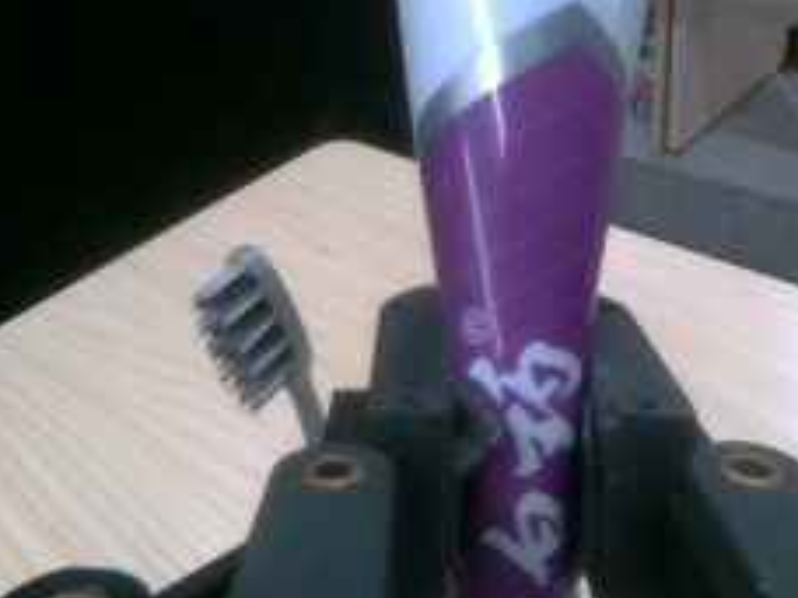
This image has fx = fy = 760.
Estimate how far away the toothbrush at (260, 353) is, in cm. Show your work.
Real size: about 1.7 cm
Endpoints: (222, 372), (304, 332)
Size in pixels = sqrt((304 - 222)^2 + (372 - 332)^2) = 91 px
Distance from the camera = focal length * real size / size in pixels = 760 * 1.7 / 91 = 14.2 cm
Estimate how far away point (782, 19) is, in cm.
141.7
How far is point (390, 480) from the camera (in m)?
0.067
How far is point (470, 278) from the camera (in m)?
0.078
